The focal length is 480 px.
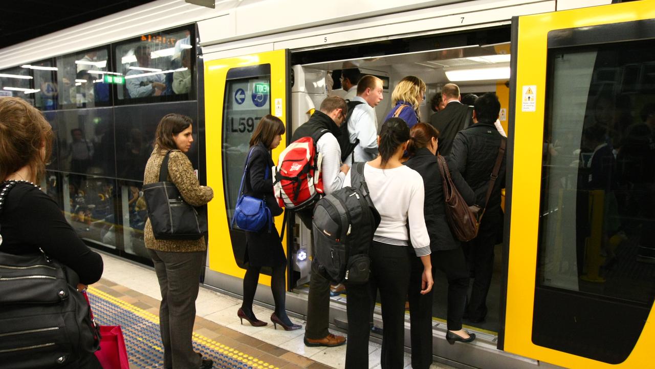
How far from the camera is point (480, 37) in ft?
11.0

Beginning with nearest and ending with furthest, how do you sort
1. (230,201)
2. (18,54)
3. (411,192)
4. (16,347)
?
(16,347)
(411,192)
(230,201)
(18,54)

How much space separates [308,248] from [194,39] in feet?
8.17

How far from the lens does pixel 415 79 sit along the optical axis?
13.4ft

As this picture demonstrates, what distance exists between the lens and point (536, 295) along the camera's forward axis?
291cm

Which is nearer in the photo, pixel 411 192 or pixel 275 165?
pixel 411 192

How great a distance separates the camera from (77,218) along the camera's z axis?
7.54 metres

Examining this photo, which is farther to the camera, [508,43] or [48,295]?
[508,43]

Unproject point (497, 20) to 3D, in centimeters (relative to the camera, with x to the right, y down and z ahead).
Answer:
(105, -101, 296)

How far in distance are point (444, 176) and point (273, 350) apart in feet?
6.10

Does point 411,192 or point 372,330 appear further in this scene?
point 372,330

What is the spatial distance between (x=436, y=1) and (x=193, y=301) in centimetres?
256

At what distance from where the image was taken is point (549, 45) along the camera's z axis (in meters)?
2.77

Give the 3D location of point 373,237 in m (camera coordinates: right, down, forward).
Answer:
(0.26, 0.30, 2.71)

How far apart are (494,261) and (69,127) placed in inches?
246

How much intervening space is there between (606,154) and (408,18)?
5.15ft

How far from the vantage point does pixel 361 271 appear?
2545mm

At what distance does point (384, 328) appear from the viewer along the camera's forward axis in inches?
114

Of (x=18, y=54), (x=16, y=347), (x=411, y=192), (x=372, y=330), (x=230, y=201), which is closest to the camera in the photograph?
(x=16, y=347)

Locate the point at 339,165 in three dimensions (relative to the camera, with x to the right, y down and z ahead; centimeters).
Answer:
(9, -14, 357)

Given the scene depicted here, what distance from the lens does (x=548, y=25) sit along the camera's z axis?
2.77 metres

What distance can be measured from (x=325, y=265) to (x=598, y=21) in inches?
78.2

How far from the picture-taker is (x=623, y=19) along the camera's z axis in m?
2.55
